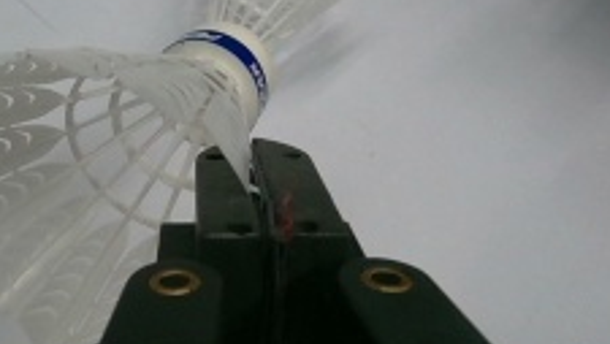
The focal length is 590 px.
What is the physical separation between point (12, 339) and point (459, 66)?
0.22m

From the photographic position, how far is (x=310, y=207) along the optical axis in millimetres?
96

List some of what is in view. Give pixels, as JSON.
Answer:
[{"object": "shuttlecock", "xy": [90, 158]}]

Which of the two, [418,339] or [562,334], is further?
[562,334]

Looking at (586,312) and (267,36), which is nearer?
(267,36)

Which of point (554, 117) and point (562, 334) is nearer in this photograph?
point (562, 334)

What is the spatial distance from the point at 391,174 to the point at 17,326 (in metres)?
0.15

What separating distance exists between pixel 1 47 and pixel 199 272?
17.6 centimetres

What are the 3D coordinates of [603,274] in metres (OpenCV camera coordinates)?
(0.123, 0.044, 0.263)

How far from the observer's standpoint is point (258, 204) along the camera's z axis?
3.83 inches

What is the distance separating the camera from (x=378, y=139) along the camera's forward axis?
0.25 m

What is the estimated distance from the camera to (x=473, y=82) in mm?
285

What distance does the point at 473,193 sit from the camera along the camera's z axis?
0.844 ft

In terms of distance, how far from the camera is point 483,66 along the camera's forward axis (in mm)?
291

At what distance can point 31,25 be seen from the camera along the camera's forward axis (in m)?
0.22

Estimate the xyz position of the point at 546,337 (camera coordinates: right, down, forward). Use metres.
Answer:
(0.093, 0.065, 0.240)

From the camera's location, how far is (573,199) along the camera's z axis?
0.905 ft
